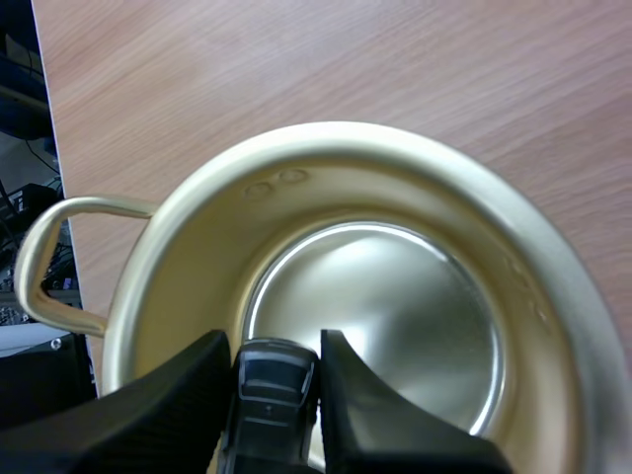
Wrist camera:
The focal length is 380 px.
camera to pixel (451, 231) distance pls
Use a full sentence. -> In this image, the depth of pixel (451, 231) is roughly 13.7 centimeters.
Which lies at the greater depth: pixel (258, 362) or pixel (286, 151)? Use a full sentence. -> Of pixel (258, 362) and pixel (286, 151), the more remote from the camera is pixel (286, 151).
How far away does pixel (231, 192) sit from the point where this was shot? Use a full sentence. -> In this image, the depth of pixel (231, 192) is roughly 13.5 centimeters.
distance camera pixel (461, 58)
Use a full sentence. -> Pixel (461, 58) lies at roughly 16.4 centimeters from the camera.
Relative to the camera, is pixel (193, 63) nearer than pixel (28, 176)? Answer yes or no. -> Yes.
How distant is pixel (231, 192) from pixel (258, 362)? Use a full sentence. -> The real-world distance between pixel (258, 362) and pixel (231, 192) is approximately 6.2 centimeters.
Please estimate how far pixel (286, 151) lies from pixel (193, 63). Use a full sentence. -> Pixel (286, 151) and pixel (193, 63) sit about 14.0 centimeters from each other.
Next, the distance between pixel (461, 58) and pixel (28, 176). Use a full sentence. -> From pixel (461, 58) to pixel (28, 176) it is 131.4 centimeters.
